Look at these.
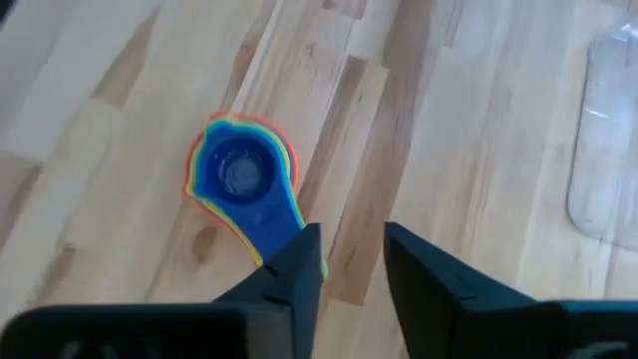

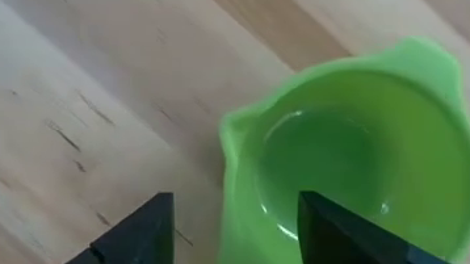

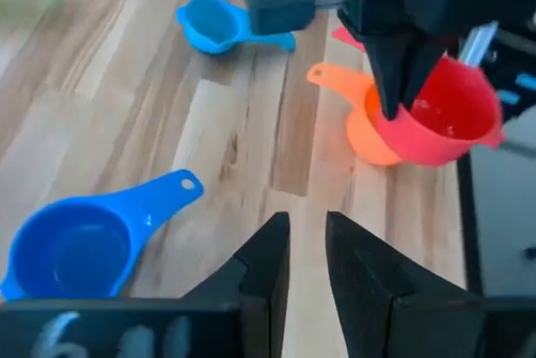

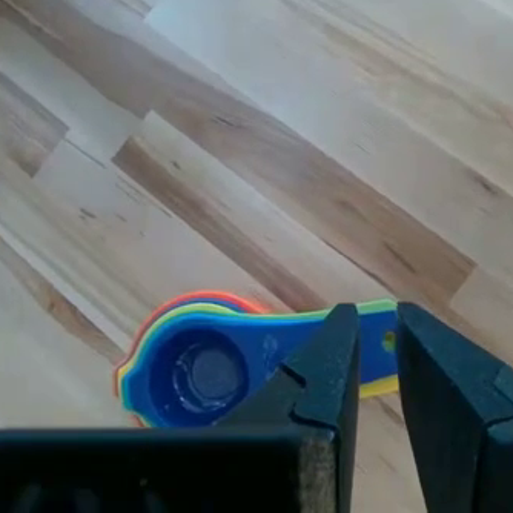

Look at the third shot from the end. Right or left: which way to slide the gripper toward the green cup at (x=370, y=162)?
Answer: Pretty sure it's right.
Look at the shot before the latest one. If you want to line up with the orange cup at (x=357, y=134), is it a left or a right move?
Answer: My answer: right.
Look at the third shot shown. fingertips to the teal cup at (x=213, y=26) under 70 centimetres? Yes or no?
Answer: Yes
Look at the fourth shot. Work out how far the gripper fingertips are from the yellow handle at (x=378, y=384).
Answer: It measures 13.3 centimetres.
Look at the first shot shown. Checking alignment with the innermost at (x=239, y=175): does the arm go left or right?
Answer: Left, I think.
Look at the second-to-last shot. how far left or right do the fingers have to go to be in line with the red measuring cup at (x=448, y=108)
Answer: Probably 12.3 centimetres right.
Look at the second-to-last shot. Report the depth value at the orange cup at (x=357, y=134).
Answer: The camera is 36.8 centimetres from the orange cup at (x=357, y=134).
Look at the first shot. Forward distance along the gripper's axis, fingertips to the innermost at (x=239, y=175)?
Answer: That'd be 13.3 centimetres.
